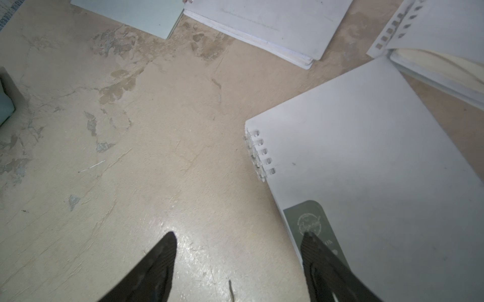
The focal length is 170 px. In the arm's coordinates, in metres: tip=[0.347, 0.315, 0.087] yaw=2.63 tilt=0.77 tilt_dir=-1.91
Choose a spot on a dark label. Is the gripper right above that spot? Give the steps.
Dark label: at (309, 222)
Going straight down, the gripper lands at: (251, 229)
Gap right in the picture: about 0.052 m
Gap up in the picture: about 0.007 m
Picture right, in the arm's axes = (cos(yaw), sin(yaw)) = (cos(2.63), sin(2.63)) = (-0.872, 0.490)
Picture up, in the arm's axes = (-sin(yaw), cos(yaw)) = (-0.490, -0.872)
Move = gap right * picture right + gap up * picture up = 0.052 * (-0.872, 0.490) + 0.007 * (-0.490, -0.872) = (-0.049, 0.019) m
Target = tip + move = (0.347, 0.315) + (-0.049, 0.019) = (0.298, 0.334) m
Length of the move = sqrt((-0.049)^2 + 0.019^2) = 0.053 m
Lined up (within 0.02 m)? 0.053 >= 0.02, so no
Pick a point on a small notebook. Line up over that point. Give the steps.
Small notebook: at (366, 157)
Going straight down, the gripper lands at: (251, 229)
Gap right in the picture: about 0.106 m
Gap up in the picture: about 0.061 m
Picture right, in the arm's axes = (cos(yaw), sin(yaw)) = (cos(2.63), sin(2.63)) = (-0.872, 0.490)
Picture up, in the arm's axes = (-sin(yaw), cos(yaw)) = (-0.490, -0.872)
Move = gap right * picture right + gap up * picture up = 0.106 * (-0.872, 0.490) + 0.061 * (-0.490, -0.872) = (-0.122, -0.001) m
Target = tip + move = (0.347, 0.315) + (-0.122, -0.001) = (0.225, 0.314) m
Length of the move = sqrt((-0.122)^2 + (-0.001)^2) = 0.122 m
Lined up before moving (within 0.02 m)? 0.122 >= 0.02, so no
